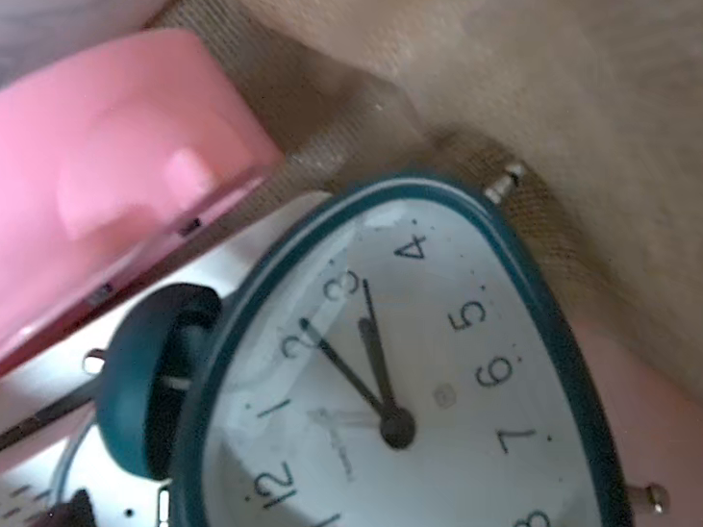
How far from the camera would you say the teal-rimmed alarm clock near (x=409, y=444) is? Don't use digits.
Five inches.
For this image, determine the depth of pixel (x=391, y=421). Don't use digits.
Five inches.
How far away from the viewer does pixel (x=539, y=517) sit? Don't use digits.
Five inches.
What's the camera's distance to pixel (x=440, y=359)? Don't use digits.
Five inches.
